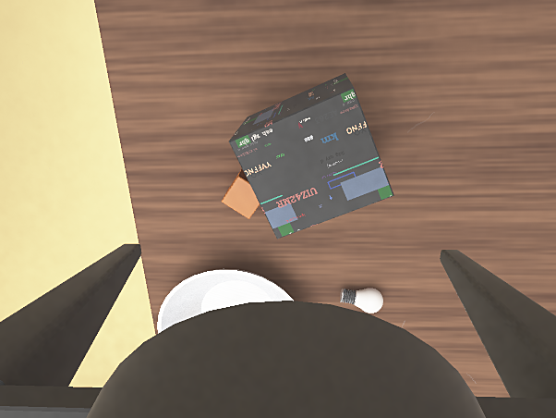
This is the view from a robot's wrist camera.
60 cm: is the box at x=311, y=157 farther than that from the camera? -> no
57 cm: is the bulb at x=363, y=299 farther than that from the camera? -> no
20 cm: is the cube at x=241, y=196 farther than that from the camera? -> yes
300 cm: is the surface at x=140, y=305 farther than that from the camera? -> no
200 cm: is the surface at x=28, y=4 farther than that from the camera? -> no
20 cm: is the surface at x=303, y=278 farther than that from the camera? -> yes
